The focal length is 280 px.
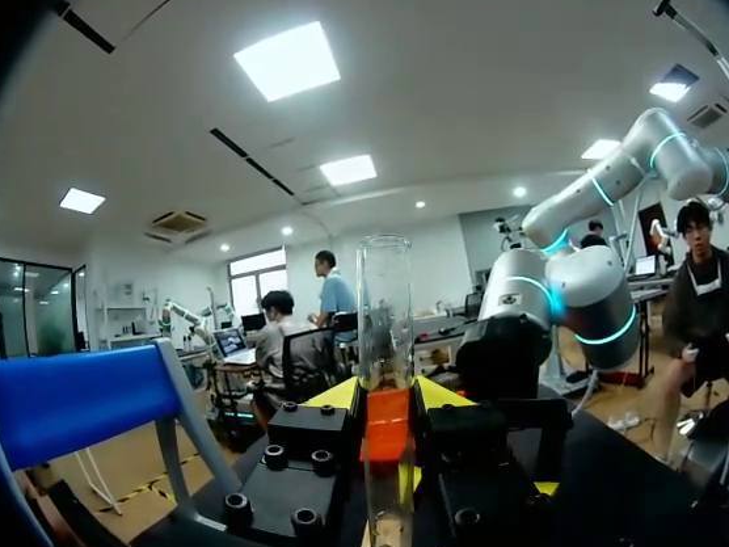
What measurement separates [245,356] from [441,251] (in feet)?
13.693

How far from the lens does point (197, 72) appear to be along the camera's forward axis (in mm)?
1241

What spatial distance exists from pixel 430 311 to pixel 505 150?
2460mm

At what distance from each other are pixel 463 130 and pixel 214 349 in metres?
3.410

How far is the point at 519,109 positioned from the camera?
6.883 feet

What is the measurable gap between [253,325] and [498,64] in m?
5.993

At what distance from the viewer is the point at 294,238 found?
5.268m

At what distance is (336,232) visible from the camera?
5.465 metres

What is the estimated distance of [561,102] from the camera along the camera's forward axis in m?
1.870

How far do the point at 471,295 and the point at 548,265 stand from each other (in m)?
4.505

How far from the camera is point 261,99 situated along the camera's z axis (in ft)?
5.649

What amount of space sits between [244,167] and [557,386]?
361.1cm

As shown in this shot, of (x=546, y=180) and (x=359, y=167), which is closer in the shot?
(x=359, y=167)

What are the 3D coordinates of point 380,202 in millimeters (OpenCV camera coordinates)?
(244, -1089, 4189)

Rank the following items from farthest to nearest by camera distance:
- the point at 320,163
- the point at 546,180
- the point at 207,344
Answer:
the point at 546,180, the point at 320,163, the point at 207,344

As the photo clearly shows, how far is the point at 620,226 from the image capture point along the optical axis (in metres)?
4.227

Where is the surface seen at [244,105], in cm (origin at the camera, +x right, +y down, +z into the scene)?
(-95.8, -129.5, 173.3)

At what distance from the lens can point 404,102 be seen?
2.058 metres

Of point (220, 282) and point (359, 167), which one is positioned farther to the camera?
point (220, 282)

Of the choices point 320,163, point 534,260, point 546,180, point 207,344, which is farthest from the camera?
point 546,180

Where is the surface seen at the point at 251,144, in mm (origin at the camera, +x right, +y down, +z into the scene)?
(-1087, -1202, 2273)

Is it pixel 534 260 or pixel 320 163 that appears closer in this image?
pixel 534 260

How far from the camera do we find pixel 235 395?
7.411ft
